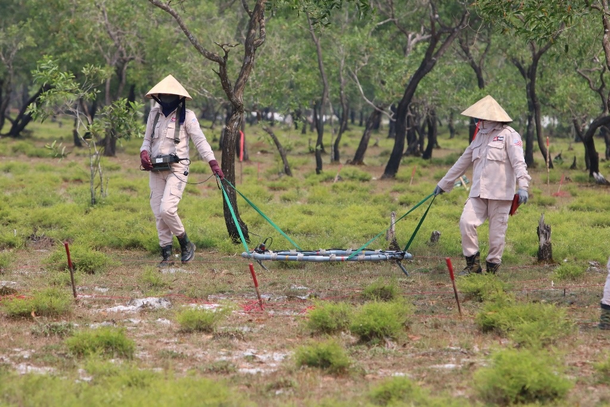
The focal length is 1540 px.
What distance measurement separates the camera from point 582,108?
158 feet

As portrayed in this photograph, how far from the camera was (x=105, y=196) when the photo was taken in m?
30.4

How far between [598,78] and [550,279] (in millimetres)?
29949

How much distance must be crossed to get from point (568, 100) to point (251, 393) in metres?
39.2

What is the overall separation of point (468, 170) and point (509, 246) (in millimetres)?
27399

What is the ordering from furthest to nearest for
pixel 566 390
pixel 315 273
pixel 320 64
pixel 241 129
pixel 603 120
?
pixel 241 129, pixel 320 64, pixel 603 120, pixel 315 273, pixel 566 390

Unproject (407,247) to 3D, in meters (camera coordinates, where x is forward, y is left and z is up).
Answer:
(17.75, -1.19, -0.50)

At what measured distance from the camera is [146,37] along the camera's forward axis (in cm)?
5456

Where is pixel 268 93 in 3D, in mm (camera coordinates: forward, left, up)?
(49094, 1169, 3517)

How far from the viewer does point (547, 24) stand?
64.8 feet

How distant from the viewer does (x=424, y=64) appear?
3866 cm

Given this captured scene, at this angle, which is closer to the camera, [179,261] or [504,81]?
[179,261]

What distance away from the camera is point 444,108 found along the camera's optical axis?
165ft

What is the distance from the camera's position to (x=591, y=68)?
44031 mm

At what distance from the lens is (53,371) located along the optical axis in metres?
10.4

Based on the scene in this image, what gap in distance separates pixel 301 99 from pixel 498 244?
124ft

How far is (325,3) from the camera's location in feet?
66.9

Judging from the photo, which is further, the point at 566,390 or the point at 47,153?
the point at 47,153

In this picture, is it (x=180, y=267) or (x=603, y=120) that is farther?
(x=603, y=120)

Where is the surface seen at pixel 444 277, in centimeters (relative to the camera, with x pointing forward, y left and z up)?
(1756, -159, -85)

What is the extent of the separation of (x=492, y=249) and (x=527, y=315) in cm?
482

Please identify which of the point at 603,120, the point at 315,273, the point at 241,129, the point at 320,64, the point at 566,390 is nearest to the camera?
the point at 566,390

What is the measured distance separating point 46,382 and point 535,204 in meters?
22.8
